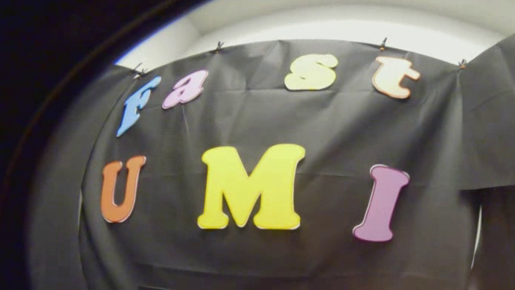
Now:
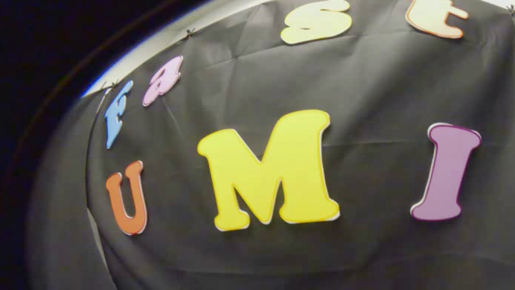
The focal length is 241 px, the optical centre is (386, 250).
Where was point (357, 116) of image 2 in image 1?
[323, 154]
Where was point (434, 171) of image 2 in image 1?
[372, 201]
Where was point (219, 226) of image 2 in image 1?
[200, 223]
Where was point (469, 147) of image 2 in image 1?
[400, 185]
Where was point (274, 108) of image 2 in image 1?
[267, 138]
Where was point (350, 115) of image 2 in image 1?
[318, 152]
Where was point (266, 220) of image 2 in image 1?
[242, 223]
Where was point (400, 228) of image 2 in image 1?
[344, 245]
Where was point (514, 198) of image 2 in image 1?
[434, 223]
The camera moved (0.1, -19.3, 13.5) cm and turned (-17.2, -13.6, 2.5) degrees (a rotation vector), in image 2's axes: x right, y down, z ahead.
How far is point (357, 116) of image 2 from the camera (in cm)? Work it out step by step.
Match in image 1: (323, 154)
Lens distortion: too large to triangulate
Depth ≈ 45.3 cm
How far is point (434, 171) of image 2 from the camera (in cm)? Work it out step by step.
Match in image 1: (372, 201)
Lens distortion: too large to triangulate
Depth ≈ 53.5 cm
